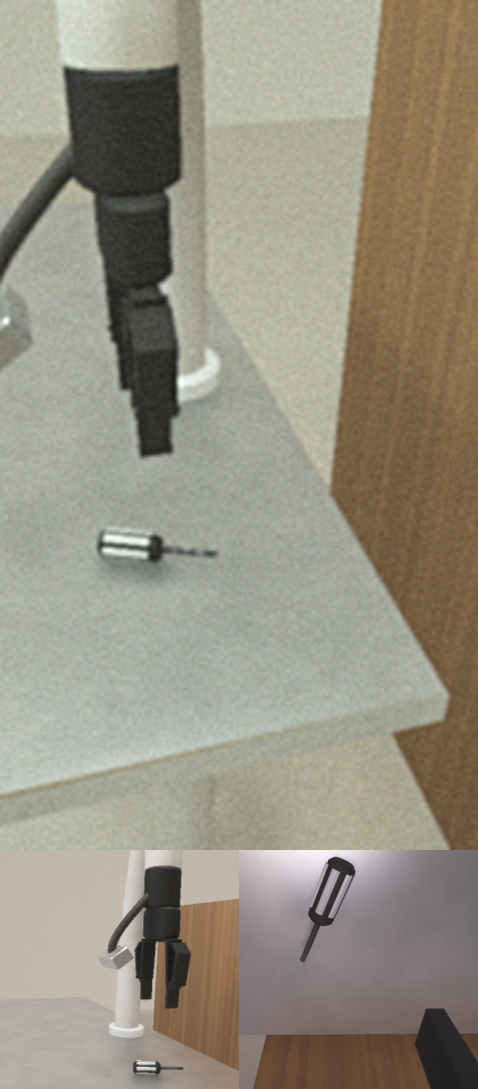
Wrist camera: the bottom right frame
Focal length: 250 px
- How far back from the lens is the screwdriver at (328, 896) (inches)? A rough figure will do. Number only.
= 7
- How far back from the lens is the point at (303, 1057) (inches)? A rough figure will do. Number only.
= 26
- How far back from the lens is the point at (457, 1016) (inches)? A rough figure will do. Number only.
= 12
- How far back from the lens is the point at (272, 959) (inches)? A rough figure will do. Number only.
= 9
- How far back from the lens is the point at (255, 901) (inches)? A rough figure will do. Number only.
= 8
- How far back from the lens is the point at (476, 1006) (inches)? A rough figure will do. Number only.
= 12
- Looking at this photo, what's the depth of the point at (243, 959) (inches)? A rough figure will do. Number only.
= 9
